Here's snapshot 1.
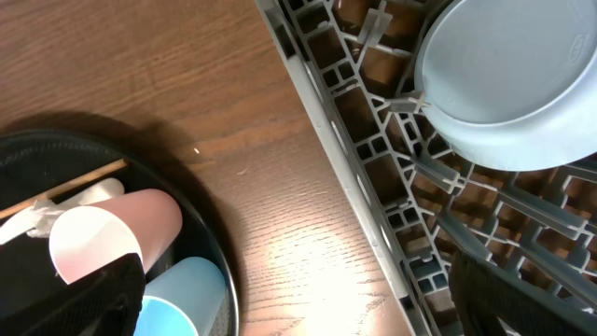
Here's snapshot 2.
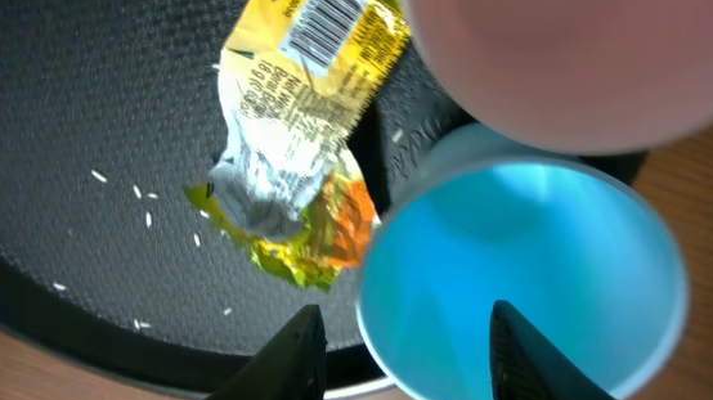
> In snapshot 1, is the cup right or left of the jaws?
left
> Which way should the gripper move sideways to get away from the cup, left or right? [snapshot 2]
left
